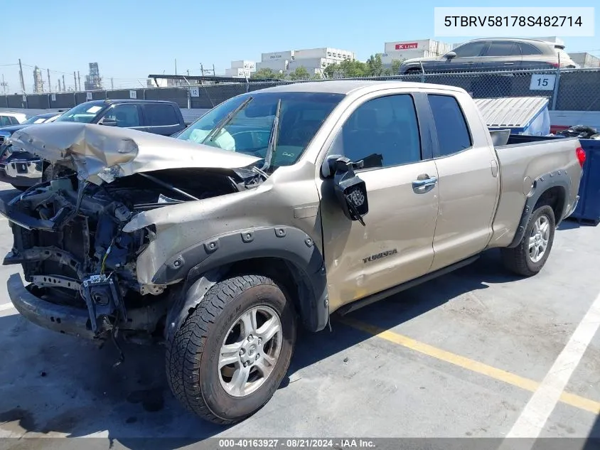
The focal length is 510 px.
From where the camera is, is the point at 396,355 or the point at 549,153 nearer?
the point at 396,355

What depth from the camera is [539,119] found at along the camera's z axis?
8.31m

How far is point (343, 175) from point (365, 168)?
420 mm

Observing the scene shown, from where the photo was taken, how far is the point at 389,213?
11.8 feet

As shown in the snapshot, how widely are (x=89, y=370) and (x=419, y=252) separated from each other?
2603mm

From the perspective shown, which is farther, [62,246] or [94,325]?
[62,246]

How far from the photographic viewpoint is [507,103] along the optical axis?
854 cm

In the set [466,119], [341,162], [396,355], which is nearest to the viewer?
[341,162]

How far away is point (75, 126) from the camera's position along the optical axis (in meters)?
2.95

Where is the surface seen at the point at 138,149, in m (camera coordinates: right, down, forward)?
(-0.84, -0.39, 2.62)

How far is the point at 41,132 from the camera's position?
318 centimetres

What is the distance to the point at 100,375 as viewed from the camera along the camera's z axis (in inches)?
140

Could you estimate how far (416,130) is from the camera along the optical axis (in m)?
4.00

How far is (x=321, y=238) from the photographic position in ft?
10.6

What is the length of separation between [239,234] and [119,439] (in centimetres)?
137

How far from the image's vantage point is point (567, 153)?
552 cm

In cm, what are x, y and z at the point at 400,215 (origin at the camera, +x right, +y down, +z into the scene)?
(73, -7, 369)

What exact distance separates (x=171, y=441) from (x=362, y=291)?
158 cm

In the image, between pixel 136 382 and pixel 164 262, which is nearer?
pixel 164 262

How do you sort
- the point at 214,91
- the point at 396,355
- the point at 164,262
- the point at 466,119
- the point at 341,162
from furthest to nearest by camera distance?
the point at 214,91
the point at 466,119
the point at 396,355
the point at 341,162
the point at 164,262

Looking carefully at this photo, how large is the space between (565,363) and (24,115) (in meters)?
16.4

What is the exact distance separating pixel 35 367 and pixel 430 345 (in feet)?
9.71

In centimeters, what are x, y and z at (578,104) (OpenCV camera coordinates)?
(633, -275, 1151)
